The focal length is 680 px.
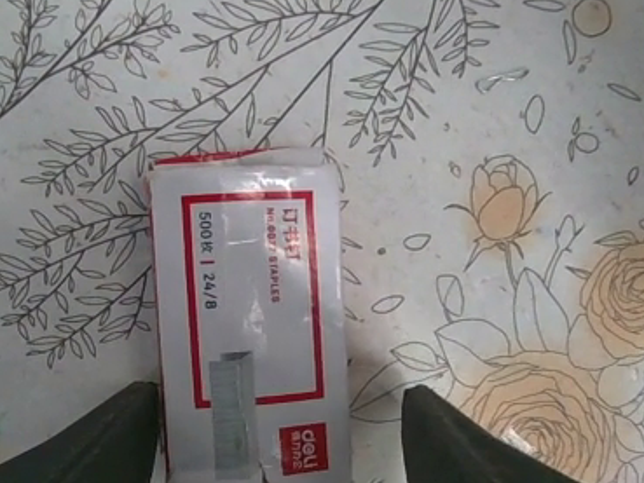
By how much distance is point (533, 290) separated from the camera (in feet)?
0.52

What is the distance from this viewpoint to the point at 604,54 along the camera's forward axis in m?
0.16

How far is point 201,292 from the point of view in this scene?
134 mm

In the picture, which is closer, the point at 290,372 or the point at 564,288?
the point at 290,372

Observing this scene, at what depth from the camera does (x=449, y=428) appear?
11.3 centimetres

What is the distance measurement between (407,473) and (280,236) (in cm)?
5.7

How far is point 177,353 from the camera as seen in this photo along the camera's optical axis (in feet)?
0.43

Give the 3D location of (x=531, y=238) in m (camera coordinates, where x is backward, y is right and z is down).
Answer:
(-0.158, 0.048, -0.001)

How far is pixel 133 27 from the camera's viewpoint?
0.15m

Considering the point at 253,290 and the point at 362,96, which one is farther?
the point at 362,96

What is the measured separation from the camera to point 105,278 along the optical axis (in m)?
0.15

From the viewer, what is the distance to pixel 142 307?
14.7 centimetres

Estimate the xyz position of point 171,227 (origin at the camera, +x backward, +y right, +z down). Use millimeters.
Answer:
(-134, -30, -3)

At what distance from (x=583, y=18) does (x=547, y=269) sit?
0.06 m

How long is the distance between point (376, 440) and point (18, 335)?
0.08 m

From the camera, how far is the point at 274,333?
0.14 meters

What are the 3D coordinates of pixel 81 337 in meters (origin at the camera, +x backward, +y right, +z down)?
(-0.146, -0.053, 0.021)

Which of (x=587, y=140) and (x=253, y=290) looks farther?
(x=587, y=140)

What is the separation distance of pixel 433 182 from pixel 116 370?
82mm

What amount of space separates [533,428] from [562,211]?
51 mm

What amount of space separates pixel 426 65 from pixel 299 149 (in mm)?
35
